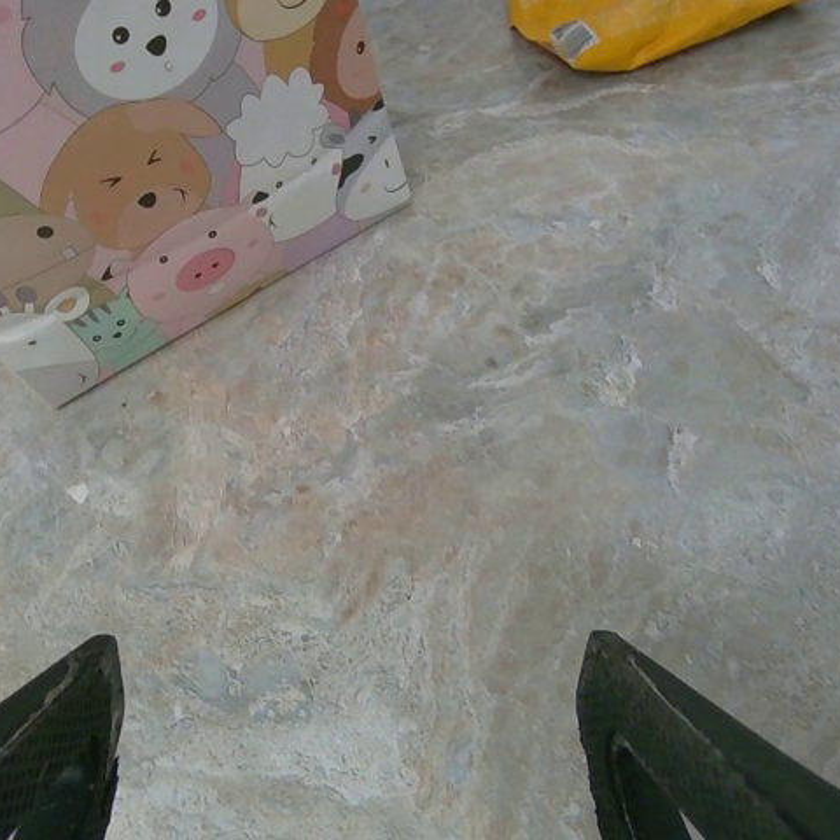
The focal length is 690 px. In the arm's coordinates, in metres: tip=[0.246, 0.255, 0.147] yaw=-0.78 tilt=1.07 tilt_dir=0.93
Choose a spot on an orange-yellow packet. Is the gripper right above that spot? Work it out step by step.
Orange-yellow packet: at (608, 35)
Going straight down, the gripper lands at: (466, 786)
Gap right in the image ≈ 0.109 m
Gap up in the image ≈ 0.331 m
Image right, in the arm's axes = (cos(yaw), sin(yaw)) = (cos(-0.78), sin(-0.78)) = (0.711, -0.703)
Image up, in the arm's axes = (-sin(yaw), cos(yaw)) = (0.703, 0.711)
Move = gap right * image right + gap up * image up = 0.109 * (0.711, -0.703) + 0.331 * (0.703, 0.711) = (0.310, 0.159) m
Target = tip + move = (0.246, 0.255) + (0.310, 0.159) = (0.556, 0.414) m
Distance to move = sqrt(0.310^2 + 0.159^2) = 0.348 m
Lined up (within 0.02 m)? 0.348 >= 0.02, so no
